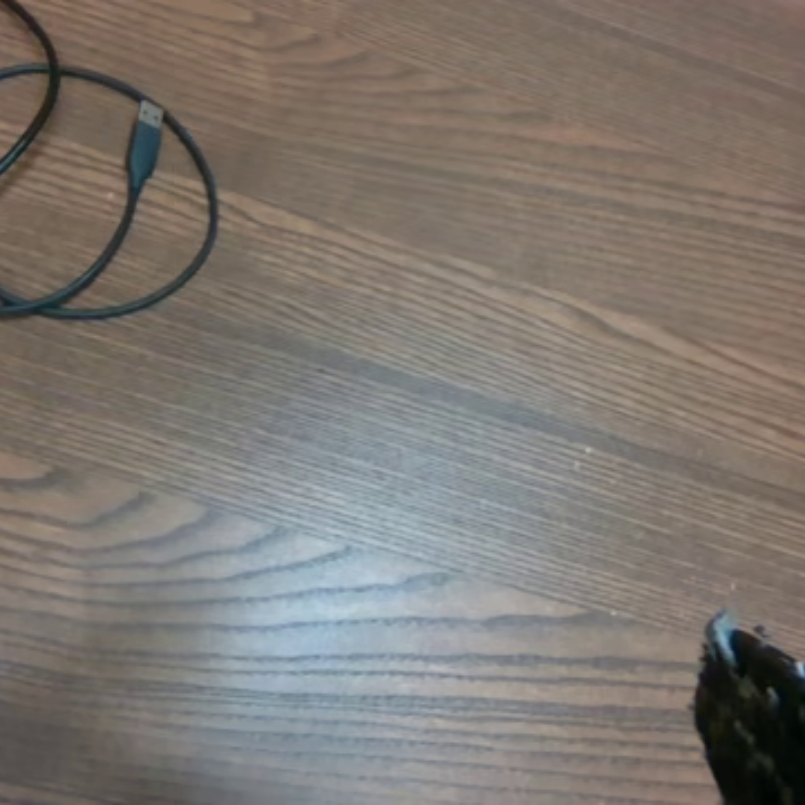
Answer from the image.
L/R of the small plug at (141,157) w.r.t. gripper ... Left
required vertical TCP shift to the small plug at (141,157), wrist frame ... Up: 23 millimetres
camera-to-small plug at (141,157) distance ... 369 millimetres
